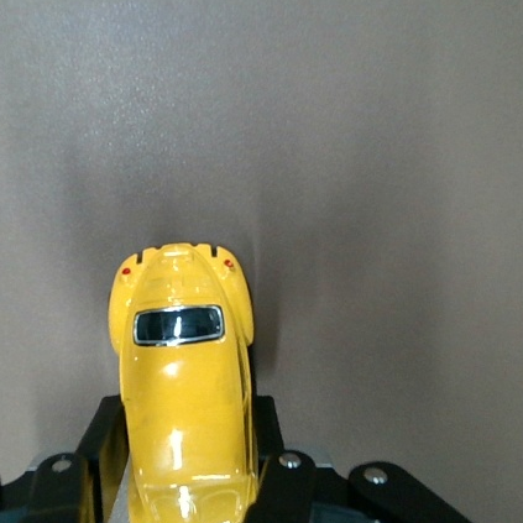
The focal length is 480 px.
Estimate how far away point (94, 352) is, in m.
0.173
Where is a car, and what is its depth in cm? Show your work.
Position in the image: (181, 313)
Edges: (120, 393), (251, 389)
Apparent size = sqrt((251 - 120)^2 + (393 - 389)^2) = 131 px
Actual size: about 3.8 cm
Depth = focal length * actual size / apparent size = 480 * 3.8 / 131 = 13.9 cm
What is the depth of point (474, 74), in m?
0.166
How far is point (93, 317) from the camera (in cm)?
17.1
